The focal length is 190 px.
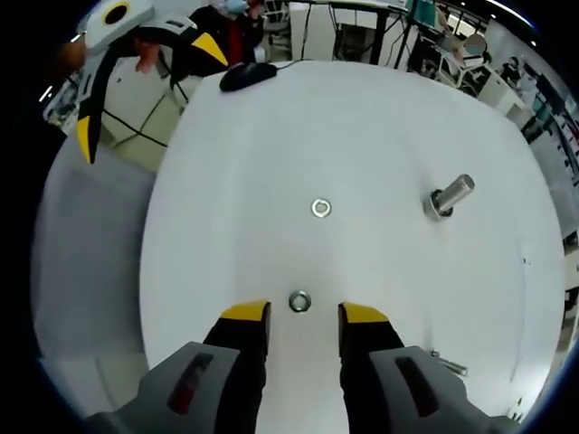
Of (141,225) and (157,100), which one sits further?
(157,100)

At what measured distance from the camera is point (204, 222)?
0.596ft

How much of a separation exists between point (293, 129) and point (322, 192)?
0.317ft

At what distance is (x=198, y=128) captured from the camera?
234 millimetres

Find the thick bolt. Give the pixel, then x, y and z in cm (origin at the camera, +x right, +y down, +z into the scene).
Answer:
[448, 196], at (14.7, -2.4, 14.3)

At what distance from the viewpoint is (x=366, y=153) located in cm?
20.6

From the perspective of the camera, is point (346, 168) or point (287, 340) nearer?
point (287, 340)

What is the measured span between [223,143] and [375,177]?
0.623 ft

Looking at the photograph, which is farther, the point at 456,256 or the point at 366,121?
the point at 366,121

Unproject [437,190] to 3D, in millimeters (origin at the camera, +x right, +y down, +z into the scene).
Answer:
(154, -34, 168)

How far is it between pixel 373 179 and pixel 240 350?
0.194m

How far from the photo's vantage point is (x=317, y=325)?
145mm

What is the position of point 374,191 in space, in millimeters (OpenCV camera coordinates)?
(81, -32, 188)

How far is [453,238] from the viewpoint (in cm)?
16.6

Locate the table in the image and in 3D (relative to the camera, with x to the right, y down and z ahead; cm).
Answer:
(271, 135), at (-3.0, -10.7, 21.9)

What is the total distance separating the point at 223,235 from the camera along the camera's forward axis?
6.94 inches

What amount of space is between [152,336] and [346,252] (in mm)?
229

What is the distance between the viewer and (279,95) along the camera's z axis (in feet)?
0.828

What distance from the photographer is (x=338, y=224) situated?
0.176 m
